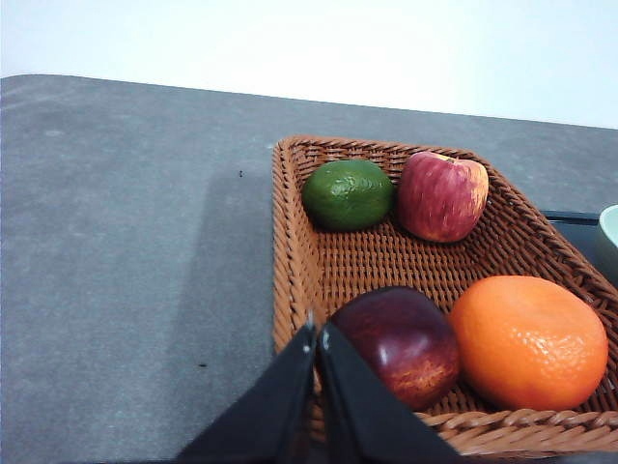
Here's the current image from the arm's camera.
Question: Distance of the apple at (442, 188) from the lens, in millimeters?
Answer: 333

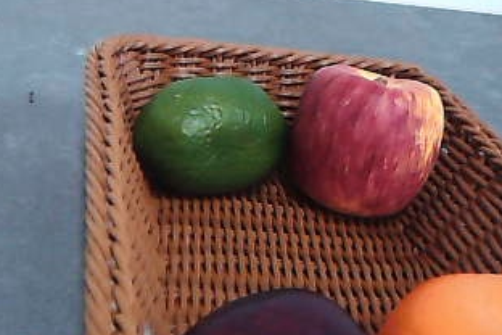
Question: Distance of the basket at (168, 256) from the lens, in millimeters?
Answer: 326

